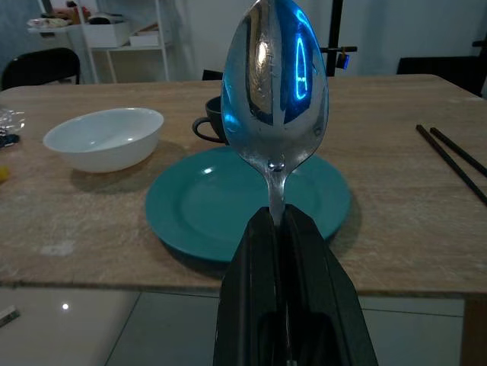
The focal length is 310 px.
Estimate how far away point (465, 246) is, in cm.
25.4
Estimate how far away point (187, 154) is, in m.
0.441
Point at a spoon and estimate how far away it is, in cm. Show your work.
Position in the image: (275, 88)
Opposite edges: (222, 113), (327, 113)
Apparent size = 327 - 222 = 105 px
True size ≈ 4.3 cm
Distance = focal length × true size / apparent size = 310 × 4.3 / 105 = 12.7 cm
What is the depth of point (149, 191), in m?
0.322
